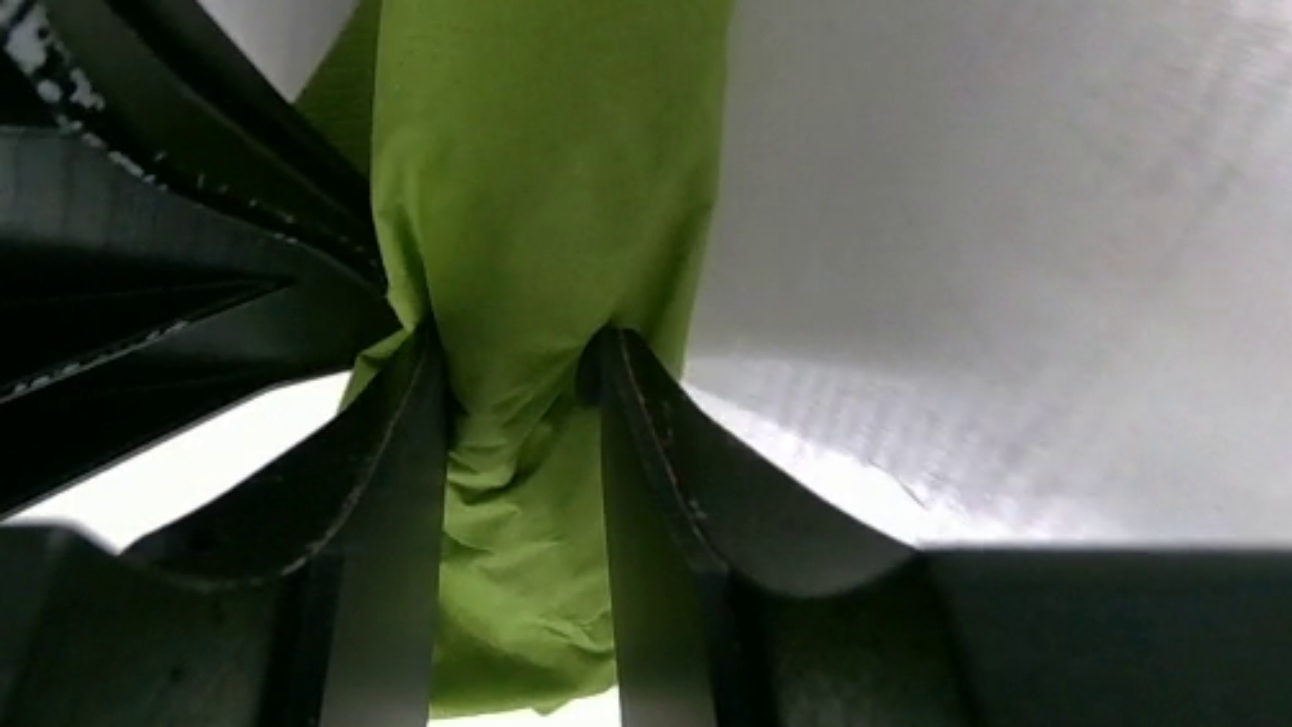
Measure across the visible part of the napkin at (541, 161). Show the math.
True span ~ 4.6 cm
Edge pixels: (369, 157), (718, 167)
Apparent span = sqrt((718 - 369)**2 + (167 - 157)**2) = 349 px
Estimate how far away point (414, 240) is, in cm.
13.4
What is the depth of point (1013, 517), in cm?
13.5
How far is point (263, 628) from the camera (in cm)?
4.8
